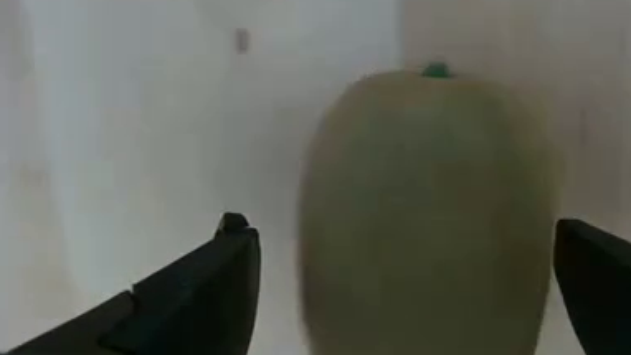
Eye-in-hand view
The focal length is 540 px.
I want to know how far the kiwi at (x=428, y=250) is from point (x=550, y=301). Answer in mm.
45 millimetres

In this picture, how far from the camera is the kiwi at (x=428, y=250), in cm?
9.6 centimetres

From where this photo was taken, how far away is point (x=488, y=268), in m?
0.096 metres

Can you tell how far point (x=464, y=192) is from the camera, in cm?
9.4 centimetres

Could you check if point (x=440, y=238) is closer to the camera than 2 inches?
no

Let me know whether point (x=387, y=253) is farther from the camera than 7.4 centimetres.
yes

